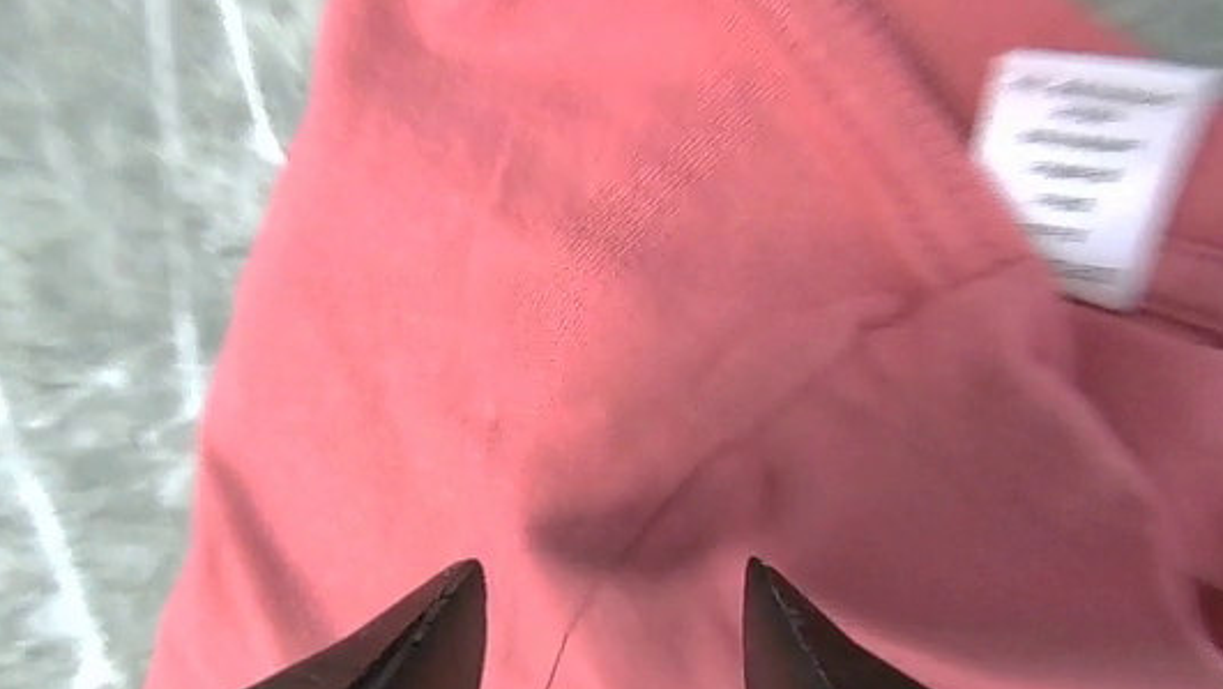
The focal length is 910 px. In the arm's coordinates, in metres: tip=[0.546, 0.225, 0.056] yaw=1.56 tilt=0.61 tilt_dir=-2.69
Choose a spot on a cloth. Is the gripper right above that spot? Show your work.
Cloth: pixel (641, 289)
Where the gripper would land: (652, 529)
Gap right in the image ≈ 0.000 m
Gap up in the image ≈ 0.045 m
Image right, in the arm's axes = (cos(yaw), sin(yaw)) = (cos(1.56), sin(1.56)) = (0.011, 1.000)
Image up, in the arm's axes = (-sin(yaw), cos(yaw)) = (-1.000, 0.011)
Move = gap right × image right + gap up × image up = 0.000 × (0.011, 1.000) + 0.045 × (-1.000, 0.011) = (-0.045, 0.000) m
New position = tip + move = (0.546, 0.225) + (-0.045, 0.000) = (0.501, 0.225) m
Length of the move = √((-0.045)² + 0.000²) = 0.045 m
Lined up (within 0.02 m)? 0.045 ≥ 0.02, so no
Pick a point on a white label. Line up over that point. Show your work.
White label: pixel (1088, 139)
Where the gripper would land: (652, 529)
Gap right in the image ≈ 0.066 m
Gap up in the image ≈ 0.069 m
Image right, in the arm's axes = (cos(yaw), sin(yaw)) = (cos(1.56), sin(1.56)) = (0.011, 1.000)
Image up, in the arm's axes = (-sin(yaw), cos(yaw)) = (-1.000, 0.011)
Move = gap right × image right + gap up × image up = 0.066 × (0.011, 1.000) + 0.069 × (-1.000, 0.011) = (-0.068, 0.067) m
New position = tip + move = (0.546, 0.225) + (-0.068, 0.067) = (0.478, 0.292) m
Length of the move = √((-0.068)² + 0.067²) = 0.095 m
Lined up before the move (within 0.02 m)? 0.095 ≥ 0.02, so no
